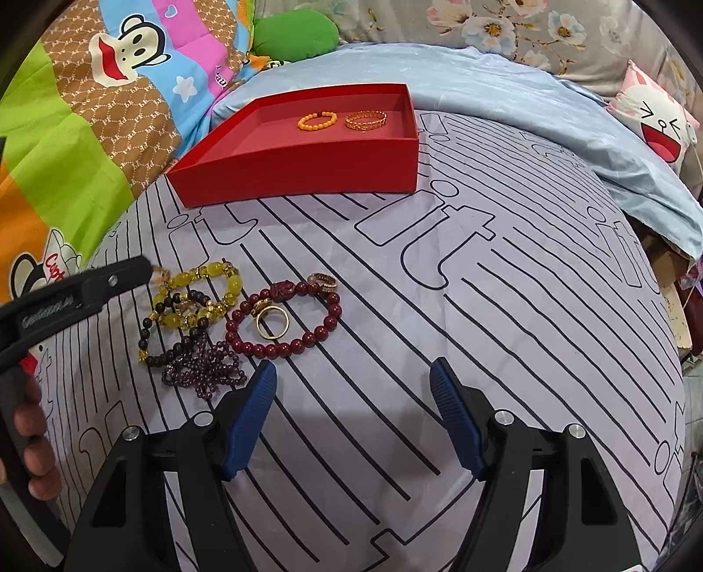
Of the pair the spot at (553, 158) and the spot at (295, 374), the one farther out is the spot at (553, 158).
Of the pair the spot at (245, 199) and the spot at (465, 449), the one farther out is the spot at (245, 199).
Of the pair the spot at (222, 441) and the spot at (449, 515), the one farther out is the spot at (449, 515).
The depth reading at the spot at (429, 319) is 0.149m.
